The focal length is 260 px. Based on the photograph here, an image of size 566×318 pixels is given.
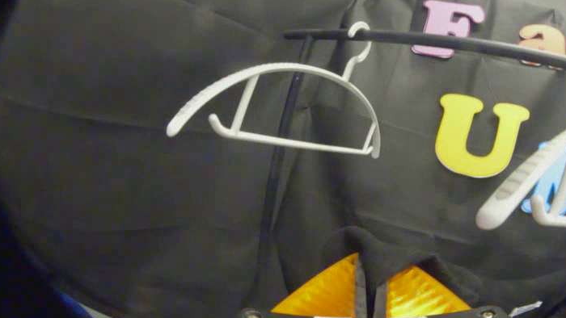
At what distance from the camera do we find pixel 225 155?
900 millimetres

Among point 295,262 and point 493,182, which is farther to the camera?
point 295,262

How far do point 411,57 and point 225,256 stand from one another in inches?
47.75

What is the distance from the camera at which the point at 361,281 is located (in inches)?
4.16

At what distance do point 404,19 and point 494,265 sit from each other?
4.170ft

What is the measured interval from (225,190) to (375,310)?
0.89m

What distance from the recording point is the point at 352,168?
0.97 meters

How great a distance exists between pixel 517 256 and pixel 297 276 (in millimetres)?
886

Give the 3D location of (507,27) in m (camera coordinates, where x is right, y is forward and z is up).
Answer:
(0.910, 0.639, 0.637)

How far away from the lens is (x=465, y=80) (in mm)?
750

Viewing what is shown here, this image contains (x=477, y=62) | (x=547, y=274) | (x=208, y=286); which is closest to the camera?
(x=547, y=274)

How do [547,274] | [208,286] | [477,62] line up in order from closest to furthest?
[547,274]
[477,62]
[208,286]

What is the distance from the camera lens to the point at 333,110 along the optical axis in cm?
103.4

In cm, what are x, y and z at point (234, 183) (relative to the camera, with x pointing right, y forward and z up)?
(-18.5, 94.9, -10.5)

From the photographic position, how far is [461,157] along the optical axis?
0.74 m

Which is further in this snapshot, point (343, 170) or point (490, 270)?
point (343, 170)

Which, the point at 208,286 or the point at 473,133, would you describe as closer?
the point at 473,133

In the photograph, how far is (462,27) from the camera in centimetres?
77.3

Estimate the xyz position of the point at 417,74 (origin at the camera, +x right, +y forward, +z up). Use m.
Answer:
(0.522, 0.868, 0.381)

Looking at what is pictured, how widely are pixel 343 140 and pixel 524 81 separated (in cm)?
77.9

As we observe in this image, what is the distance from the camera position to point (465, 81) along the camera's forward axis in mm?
750

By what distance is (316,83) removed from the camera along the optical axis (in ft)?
3.58

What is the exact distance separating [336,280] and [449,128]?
0.89 m
